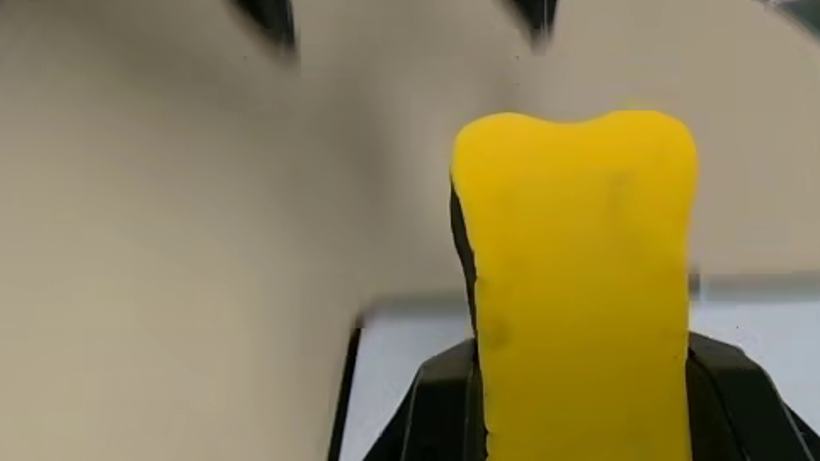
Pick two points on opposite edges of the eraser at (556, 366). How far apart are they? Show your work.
Actual size: about 2.5 cm
Edges: (479, 368), (685, 365)
Apparent size = sqrt((685 - 479)^2 + (368 - 365)^2) = 206 px
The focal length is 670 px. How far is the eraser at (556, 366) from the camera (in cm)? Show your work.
Depth = focal length * actual size / apparent size = 670 * 2.5 / 206 = 8.1 cm
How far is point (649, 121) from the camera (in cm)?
8.7
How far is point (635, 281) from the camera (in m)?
0.08
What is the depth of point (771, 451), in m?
0.07
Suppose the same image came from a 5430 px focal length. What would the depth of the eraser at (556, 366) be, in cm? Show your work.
Depth = focal length * actual size / apparent size = 5430 * 2.5 / 206 = 65.9 cm
